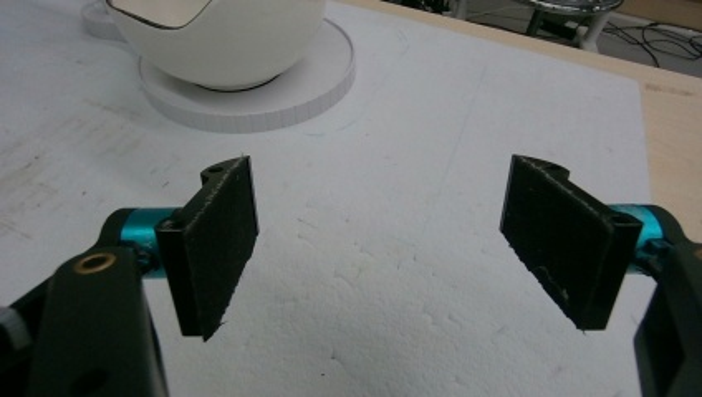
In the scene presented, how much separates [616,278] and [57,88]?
13.61 inches

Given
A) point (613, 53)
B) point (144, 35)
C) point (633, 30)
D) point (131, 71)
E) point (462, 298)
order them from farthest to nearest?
point (633, 30)
point (613, 53)
point (131, 71)
point (144, 35)
point (462, 298)

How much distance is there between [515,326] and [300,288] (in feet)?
0.330

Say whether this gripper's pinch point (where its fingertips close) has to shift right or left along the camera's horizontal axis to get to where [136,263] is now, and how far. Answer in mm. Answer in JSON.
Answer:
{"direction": "left", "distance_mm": 49}

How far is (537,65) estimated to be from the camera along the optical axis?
31.5cm

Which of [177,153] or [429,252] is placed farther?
[177,153]

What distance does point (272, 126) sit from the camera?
0.242 m

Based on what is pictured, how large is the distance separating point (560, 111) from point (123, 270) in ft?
0.982

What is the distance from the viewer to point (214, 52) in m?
0.202

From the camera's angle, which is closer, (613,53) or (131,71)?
(131,71)

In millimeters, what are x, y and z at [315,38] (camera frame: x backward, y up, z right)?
(-300, 133, -29)

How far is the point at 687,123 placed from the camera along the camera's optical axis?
11.21 inches

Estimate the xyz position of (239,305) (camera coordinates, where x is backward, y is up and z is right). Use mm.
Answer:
(-165, -49, -51)

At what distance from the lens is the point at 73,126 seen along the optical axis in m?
0.238

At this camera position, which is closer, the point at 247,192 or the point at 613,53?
the point at 247,192

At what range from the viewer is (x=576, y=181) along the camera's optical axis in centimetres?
22.5

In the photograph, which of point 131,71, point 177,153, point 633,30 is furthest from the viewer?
point 633,30

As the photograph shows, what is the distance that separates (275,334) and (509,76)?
0.891 ft

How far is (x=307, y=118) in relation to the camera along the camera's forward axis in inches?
9.87

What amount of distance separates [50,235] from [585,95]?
0.374m

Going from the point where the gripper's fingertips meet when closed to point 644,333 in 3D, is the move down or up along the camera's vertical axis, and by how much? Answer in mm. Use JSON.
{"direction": "down", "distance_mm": 19}

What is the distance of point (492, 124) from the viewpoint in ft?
0.846

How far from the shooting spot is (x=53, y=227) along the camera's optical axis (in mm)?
187

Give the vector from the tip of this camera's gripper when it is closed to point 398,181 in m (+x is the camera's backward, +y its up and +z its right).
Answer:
(-0.106, 0.017, 0.020)

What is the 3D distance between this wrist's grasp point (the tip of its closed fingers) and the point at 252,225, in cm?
3.9

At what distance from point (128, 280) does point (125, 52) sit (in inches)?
12.28

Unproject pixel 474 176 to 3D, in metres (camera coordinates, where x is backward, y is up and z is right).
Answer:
(-0.224, 0.014, 0.077)
